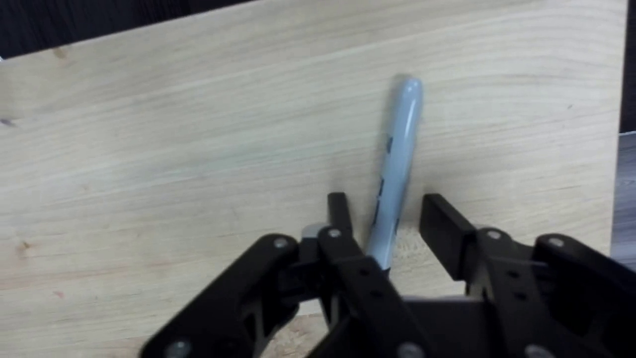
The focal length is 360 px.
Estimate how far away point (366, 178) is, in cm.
16.7
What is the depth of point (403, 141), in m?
0.152
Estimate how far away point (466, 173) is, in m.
0.164
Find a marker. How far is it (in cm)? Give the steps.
Location: (400, 142)
Opposite edges: (382, 171), (408, 176)
Span in pixels = √((408 - 382)² + (176 - 171)²) = 26 px
True span ≈ 1.2 cm
Depth = focal length × true span / span in pixels = 360 × 1.2 / 26 = 16.6 cm
